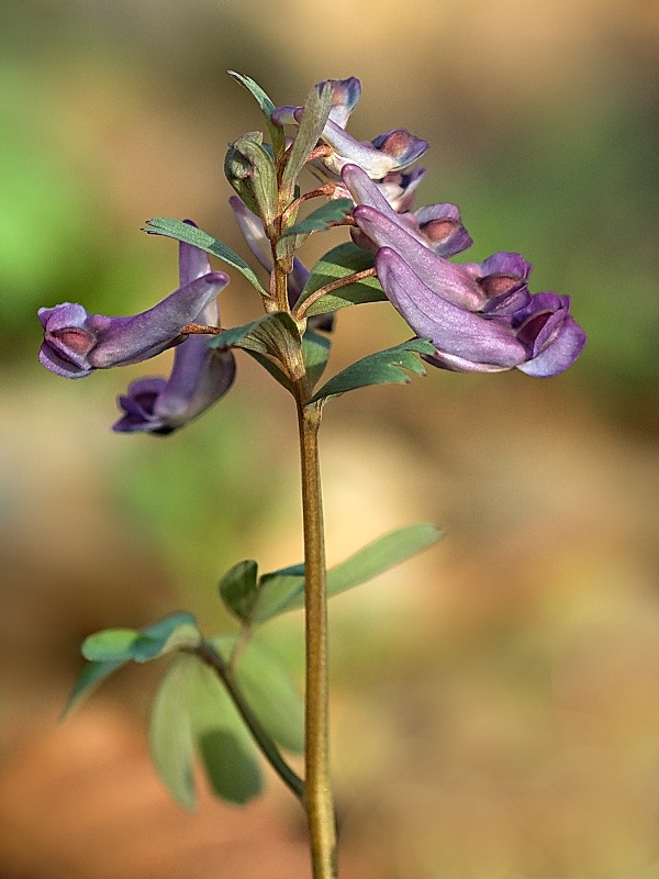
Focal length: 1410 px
distance from camera to the flower cluster near (377, 226) (cm): 12.9
true distance the purple flower near (481, 331) to the flower cluster near (377, 226) (cm): 1.4
point (431, 303) range from camera (cm): 12.8
point (506, 356) depth from viewpoint (cm): 12.9
the purple flower near (481, 331) camera depth (cm): 12.9
point (422, 249) depth estimate (cm): 13.1
point (149, 337) distance from viewpoint (cm): 12.9
